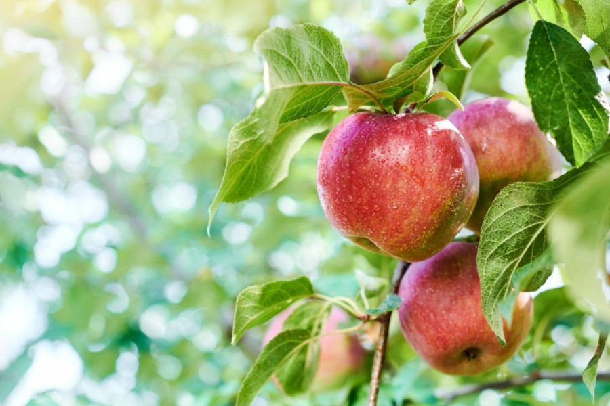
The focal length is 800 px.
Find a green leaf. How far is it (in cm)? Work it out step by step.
Position in the image: (516, 238)
Edge pixels: (483, 314), (583, 165)
Size in pixels = sqrt((583 - 483)^2 + (314 - 165)^2) = 179 px
Actual size ≈ 7.5 cm
Distance from the camera = focal length * actual size / size in pixels = 800 * 7.5 / 179 = 33.5 cm
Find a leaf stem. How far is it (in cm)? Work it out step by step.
Position in the image: (341, 304)
Edge pixels: (315, 294), (363, 312)
Size in pixels = sqrt((363 - 315)^2 + (312 - 294)^2) = 51 px
Actual size ≈ 3.1 cm
Distance from the camera = focal length * actual size / size in pixels = 800 * 3.1 / 51 = 48.6 cm
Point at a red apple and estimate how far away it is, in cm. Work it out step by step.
Position in the image: (397, 183)
Edge pixels: (318, 160), (473, 204)
Size in pixels = sqrt((473 - 318)^2 + (204 - 160)^2) = 161 px
Actual size ≈ 7.5 cm
Distance from the camera = focal length * actual size / size in pixels = 800 * 7.5 / 161 = 37.3 cm
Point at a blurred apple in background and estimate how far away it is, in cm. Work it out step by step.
Position in the image: (504, 149)
Edge pixels: (480, 231), (493, 97)
Size in pixels = sqrt((493 - 480)^2 + (231 - 97)^2) = 135 px
Actual size ≈ 7.1 cm
Distance from the camera = focal length * actual size / size in pixels = 800 * 7.1 / 135 = 42.1 cm
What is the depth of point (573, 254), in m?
0.260
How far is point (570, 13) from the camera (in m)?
0.374
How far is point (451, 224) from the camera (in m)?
0.371
